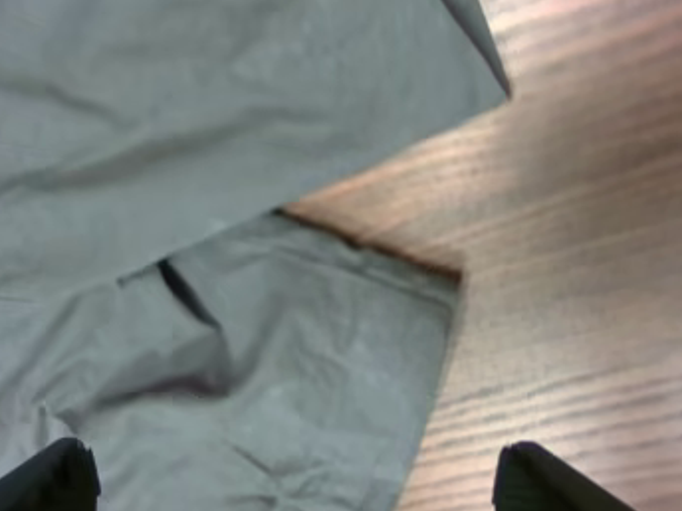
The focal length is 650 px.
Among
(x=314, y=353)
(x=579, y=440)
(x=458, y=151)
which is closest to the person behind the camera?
(x=458, y=151)

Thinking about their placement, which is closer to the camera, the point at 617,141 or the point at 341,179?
the point at 617,141

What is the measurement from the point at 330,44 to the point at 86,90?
13.9 cm

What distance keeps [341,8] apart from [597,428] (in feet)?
0.727

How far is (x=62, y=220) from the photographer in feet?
1.198

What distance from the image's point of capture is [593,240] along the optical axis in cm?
27.6

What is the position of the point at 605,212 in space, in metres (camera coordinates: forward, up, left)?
(0.270, 0.018, -0.108)

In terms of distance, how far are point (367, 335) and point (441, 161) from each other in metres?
0.096

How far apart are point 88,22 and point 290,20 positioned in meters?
0.112

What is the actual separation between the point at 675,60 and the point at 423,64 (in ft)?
0.307

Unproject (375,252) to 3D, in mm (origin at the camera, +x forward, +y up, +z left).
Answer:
(308, 2, -16)

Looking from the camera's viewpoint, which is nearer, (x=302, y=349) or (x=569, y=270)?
(x=569, y=270)

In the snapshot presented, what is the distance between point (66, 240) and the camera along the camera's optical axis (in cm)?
36.9

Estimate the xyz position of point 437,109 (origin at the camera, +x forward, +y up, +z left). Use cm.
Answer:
(27.7, 6.2, -4.1)

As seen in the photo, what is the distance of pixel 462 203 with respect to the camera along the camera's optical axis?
288 millimetres

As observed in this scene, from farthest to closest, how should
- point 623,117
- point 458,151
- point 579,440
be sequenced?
point 579,440 → point 458,151 → point 623,117

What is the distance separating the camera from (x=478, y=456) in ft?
1.083

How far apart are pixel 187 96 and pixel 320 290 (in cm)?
11.7

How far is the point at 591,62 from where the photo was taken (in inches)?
9.94

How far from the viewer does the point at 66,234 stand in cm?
36.8

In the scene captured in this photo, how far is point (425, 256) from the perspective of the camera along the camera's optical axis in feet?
0.991

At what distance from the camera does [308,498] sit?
0.376m

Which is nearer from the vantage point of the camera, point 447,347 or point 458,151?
point 458,151
